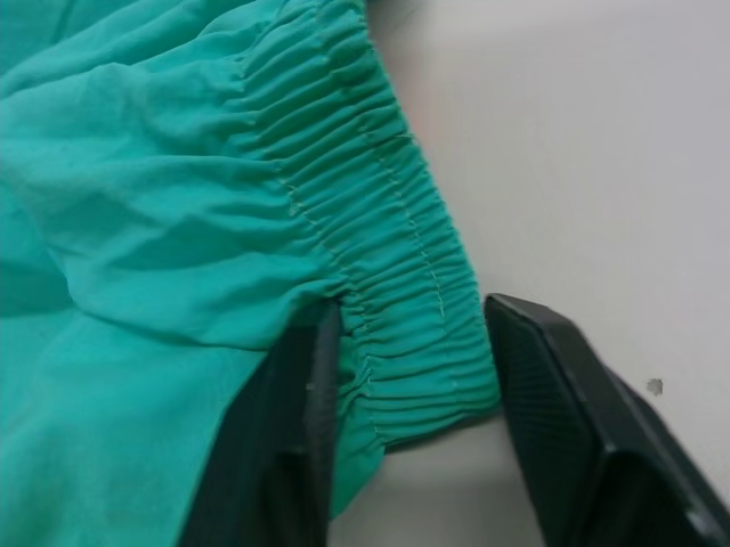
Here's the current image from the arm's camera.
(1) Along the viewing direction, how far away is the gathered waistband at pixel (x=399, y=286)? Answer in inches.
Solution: Depth: 3.6 in.
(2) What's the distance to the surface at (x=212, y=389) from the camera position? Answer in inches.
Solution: Approximately 3.7 in.
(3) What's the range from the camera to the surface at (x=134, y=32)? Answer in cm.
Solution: About 11.6 cm from the camera.
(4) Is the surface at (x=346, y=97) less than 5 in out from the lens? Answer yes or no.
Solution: yes
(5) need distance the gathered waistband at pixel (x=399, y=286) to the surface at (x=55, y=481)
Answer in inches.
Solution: Close to 3.0 in.
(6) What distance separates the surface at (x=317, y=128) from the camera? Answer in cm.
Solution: 9.0 cm, roughly.
